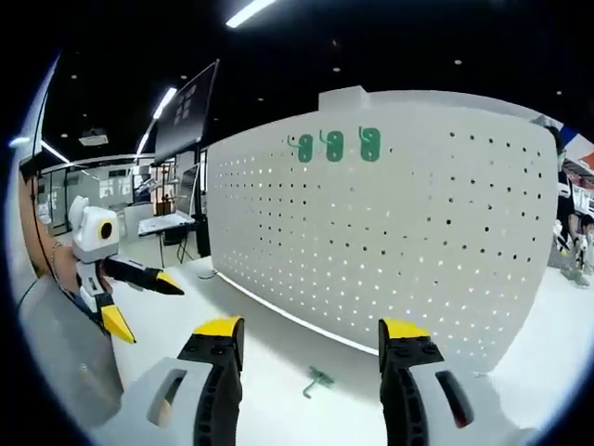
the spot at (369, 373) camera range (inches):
8.9
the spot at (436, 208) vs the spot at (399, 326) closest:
spot at (399, 326)
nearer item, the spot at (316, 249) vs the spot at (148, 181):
spot at (316, 249)
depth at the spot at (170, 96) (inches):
77.8
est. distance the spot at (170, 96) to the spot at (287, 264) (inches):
135.0
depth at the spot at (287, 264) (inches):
13.6
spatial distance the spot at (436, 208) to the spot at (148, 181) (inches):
204.7
